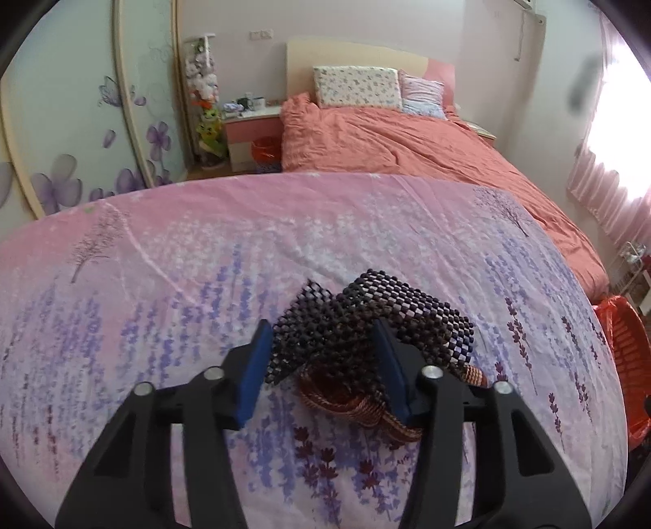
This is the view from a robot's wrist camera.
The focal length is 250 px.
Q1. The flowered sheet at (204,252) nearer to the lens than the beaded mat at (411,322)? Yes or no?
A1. no

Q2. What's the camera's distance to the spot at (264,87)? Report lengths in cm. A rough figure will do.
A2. That's 164 centimeters.

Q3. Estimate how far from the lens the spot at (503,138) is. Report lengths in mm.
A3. About 2188 millimeters.

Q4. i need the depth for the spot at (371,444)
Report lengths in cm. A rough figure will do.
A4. Approximately 12 centimeters.

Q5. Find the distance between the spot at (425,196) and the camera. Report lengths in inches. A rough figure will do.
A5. Roughly 12 inches.

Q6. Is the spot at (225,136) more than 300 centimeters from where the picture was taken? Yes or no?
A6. no

